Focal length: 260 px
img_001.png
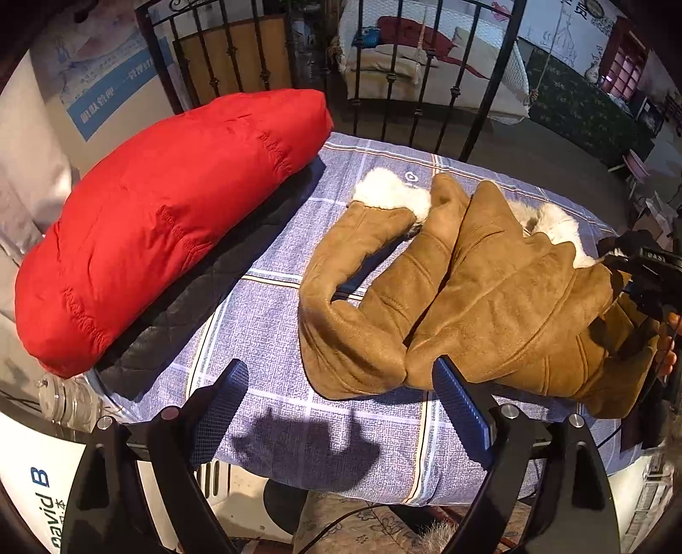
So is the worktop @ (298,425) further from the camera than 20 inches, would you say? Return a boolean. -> false
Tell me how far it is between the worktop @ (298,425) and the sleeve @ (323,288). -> The distance is about 6.9 inches.
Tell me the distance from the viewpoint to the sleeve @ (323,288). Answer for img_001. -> Around 10.6 inches.
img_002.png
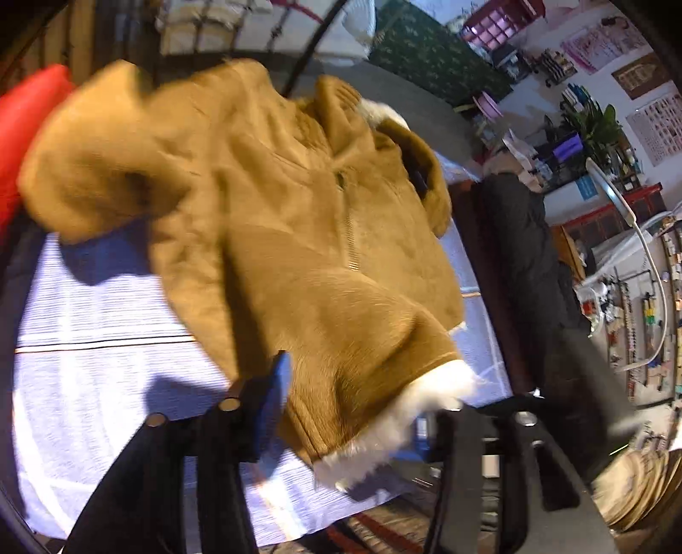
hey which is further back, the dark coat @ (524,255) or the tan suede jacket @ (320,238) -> The dark coat, I'd say.
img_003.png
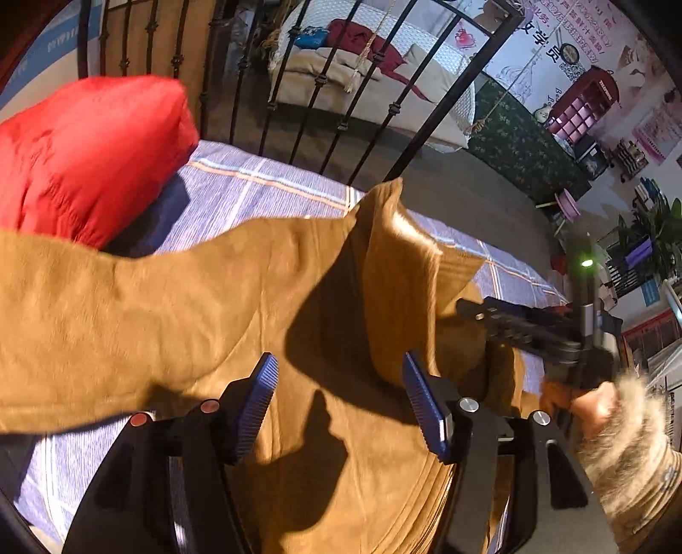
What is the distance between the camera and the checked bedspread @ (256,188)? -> Estimated at 13.0 inches.
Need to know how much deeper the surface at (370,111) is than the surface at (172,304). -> 36.5 inches farther.
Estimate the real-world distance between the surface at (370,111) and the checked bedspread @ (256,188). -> Around 43.5 inches, point to point.
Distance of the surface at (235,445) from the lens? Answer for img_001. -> 10.7 inches, roughly.
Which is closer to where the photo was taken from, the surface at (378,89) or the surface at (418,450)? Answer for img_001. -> Pretty sure it's the surface at (418,450).
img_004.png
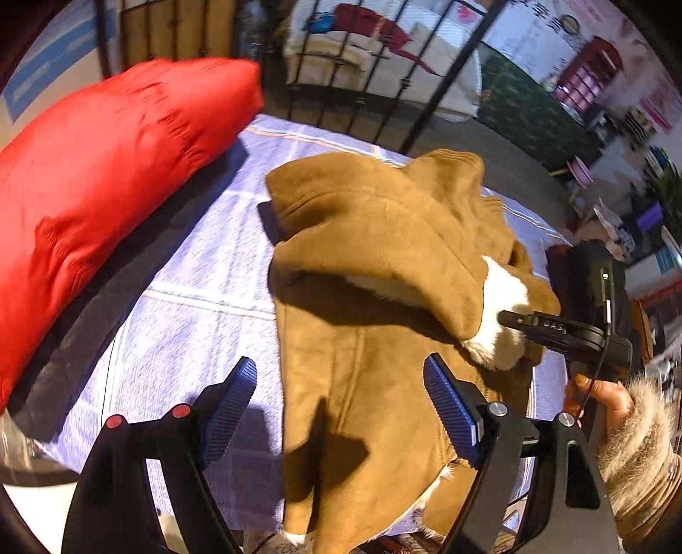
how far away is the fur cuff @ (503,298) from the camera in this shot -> I'd say 11.0 inches.
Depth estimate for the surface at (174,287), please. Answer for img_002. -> The camera is 8.8 inches from the surface at (174,287).
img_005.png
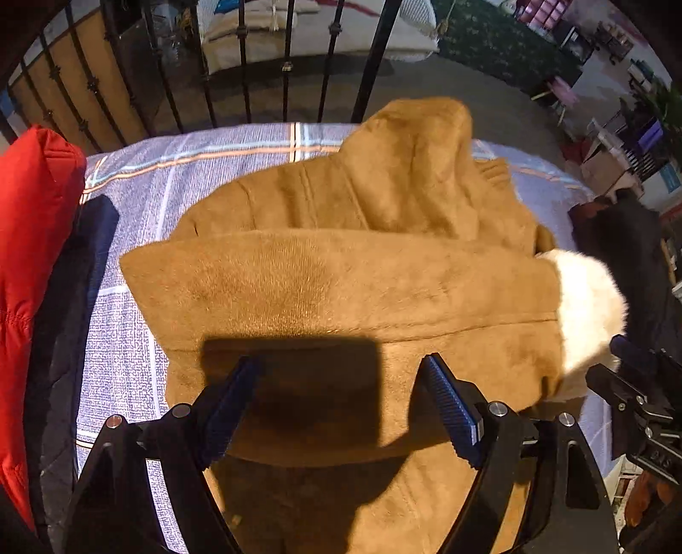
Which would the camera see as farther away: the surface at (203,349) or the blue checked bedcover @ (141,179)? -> That's the blue checked bedcover @ (141,179).
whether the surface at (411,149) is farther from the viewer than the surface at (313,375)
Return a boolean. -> true
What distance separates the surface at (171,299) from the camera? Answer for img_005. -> Depth: 4.0 inches.
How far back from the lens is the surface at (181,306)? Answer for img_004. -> 9.5 inches or so.
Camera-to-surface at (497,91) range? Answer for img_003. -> Close to 57.6 inches.
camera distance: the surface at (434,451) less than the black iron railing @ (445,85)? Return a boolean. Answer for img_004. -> true
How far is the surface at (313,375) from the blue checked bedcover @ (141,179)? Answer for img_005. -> Straight line: 11.8 inches.
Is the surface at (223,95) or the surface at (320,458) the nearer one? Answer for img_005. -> The surface at (320,458) is closest.
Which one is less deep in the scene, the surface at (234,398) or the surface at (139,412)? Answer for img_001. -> The surface at (234,398) sits closer.
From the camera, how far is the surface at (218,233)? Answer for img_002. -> Approximately 9.7 inches.
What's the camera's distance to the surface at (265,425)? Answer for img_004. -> It's about 9.0 inches away.
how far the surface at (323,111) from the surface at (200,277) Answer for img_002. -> It's about 10.7 inches.
